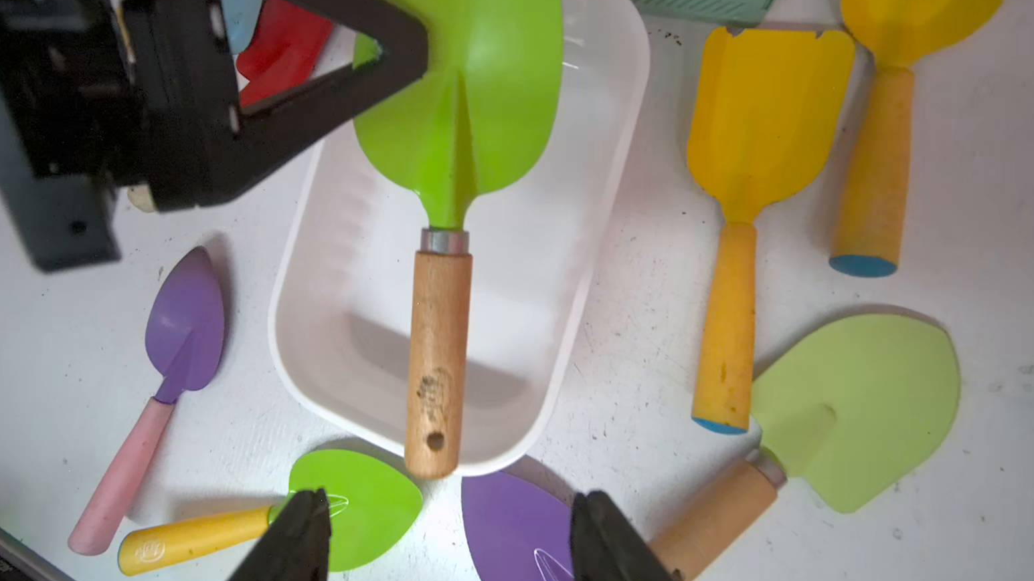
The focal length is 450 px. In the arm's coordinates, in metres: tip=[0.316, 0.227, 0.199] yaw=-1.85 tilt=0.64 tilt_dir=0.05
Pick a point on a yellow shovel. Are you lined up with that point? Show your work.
Yellow shovel: pixel (772, 77)
Going straight down, the gripper lands at: (534, 396)
Error right in the image ≈ 0.134 m
Error up in the image ≈ 0.166 m
Image right, in the arm's axes = (cos(yaw), sin(yaw)) = (cos(-1.85), sin(-1.85)) = (-0.276, -0.961)
Image up, in the arm's axes = (-sin(yaw), cos(yaw)) = (0.961, -0.276)
Move = error right * image right + error up * image up = 0.134 * (-0.276, -0.961) + 0.166 * (0.961, -0.276) = (0.123, -0.175) m
Target = tip + move = (0.316, 0.227) + (0.123, -0.175) = (0.439, 0.052) m
Distance to move = sqrt(0.123^2 + (-0.175)^2) = 0.214 m
Lined up (within 0.02 m)? 0.214 >= 0.02, so no
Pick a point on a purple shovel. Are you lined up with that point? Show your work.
Purple shovel: pixel (188, 311)
Going straight down, the gripper lands at: (534, 396)
Error right in the image ≈ -0.246 m
Error up in the image ≈ 0.048 m
Image right, in the arm's axes = (cos(yaw), sin(yaw)) = (cos(-1.85), sin(-1.85)) = (-0.276, -0.961)
Image up, in the arm's axes = (-sin(yaw), cos(yaw)) = (0.961, -0.276)
Move = error right * image right + error up * image up = -0.246 * (-0.276, -0.961) + 0.048 * (0.961, -0.276) = (0.114, 0.223) m
Target = tip + move = (0.316, 0.227) + (0.114, 0.223) = (0.430, 0.450) m
Distance to move = sqrt(0.114^2 + 0.223^2) = 0.250 m
Lined up (within 0.02 m)? 0.250 >= 0.02, so no
